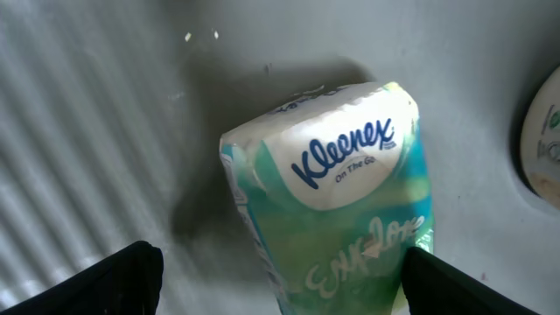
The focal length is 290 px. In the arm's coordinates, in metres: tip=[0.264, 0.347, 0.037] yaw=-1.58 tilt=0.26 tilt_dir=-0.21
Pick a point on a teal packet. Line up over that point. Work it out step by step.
Teal packet: pixel (324, 162)
Going straight down, the gripper lands at: (278, 258)
Offset right in the picture ≈ 0.011 m
Offset up in the picture ≈ 0.037 m
Picture right, in the arm's axes = (cos(yaw), sin(yaw)) = (cos(-1.58), sin(-1.58)) = (-0.009, -1.000)
Picture up, in the arm's axes = (-sin(yaw), cos(yaw)) = (1.000, -0.009)
Move = offset right * picture right + offset up * picture up = 0.011 * (-0.009, -1.000) + 0.037 * (1.000, -0.009) = (0.037, -0.011) m
Goal = tip + move = (0.264, 0.347) + (0.037, -0.011) = (0.301, 0.336) m
Distance to move = sqrt(0.037^2 + (-0.011)^2) = 0.039 m
Lined up to begin with (within 0.02 m)? 0.039 >= 0.02, so no
